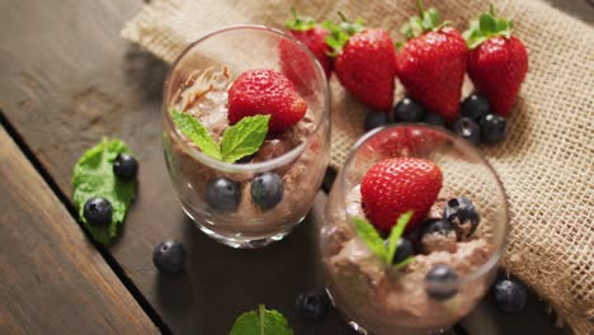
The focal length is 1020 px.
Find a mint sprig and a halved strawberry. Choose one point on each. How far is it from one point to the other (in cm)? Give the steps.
Mint sprig: at (102, 187), depth ≈ 49.4 cm
Halved strawberry: at (400, 190), depth ≈ 41.9 cm
Gap across the image ≈ 13.7 cm
Depth gap = 49.4 - 41.9 = 7.5 cm
Straight-line distance = sqrt(gap across the image^2 + depth gap^2) = sqrt(13.7^2 + 7.5^2) = 15.6 cm
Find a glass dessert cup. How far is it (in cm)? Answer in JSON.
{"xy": [277, 150], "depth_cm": 43.1}
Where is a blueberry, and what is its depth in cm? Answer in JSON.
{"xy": [462, 216], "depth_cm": 42.3}
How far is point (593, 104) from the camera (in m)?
0.501
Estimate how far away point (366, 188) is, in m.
0.427
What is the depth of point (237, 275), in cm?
47.8
